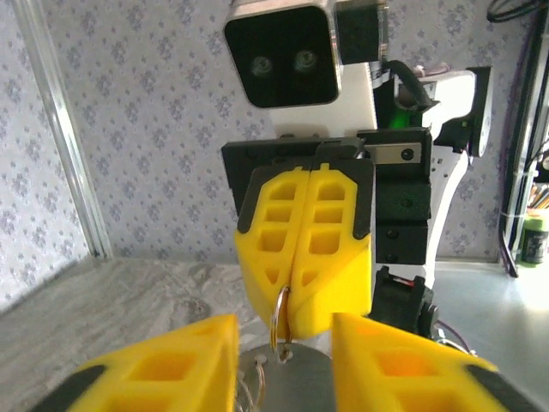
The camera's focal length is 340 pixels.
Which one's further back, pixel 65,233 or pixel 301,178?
Pixel 65,233
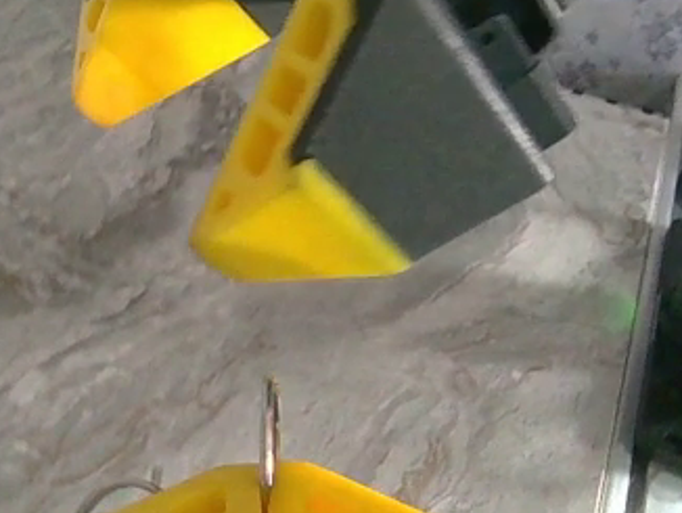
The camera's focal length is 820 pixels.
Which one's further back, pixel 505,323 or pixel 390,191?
Pixel 505,323
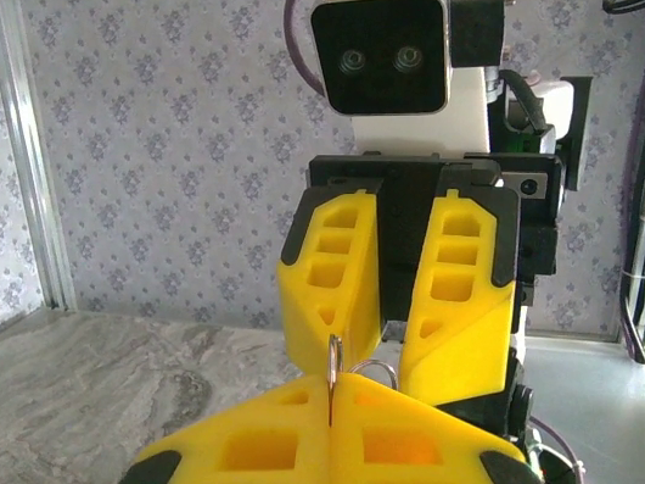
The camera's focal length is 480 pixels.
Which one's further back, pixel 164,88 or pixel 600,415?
Pixel 164,88
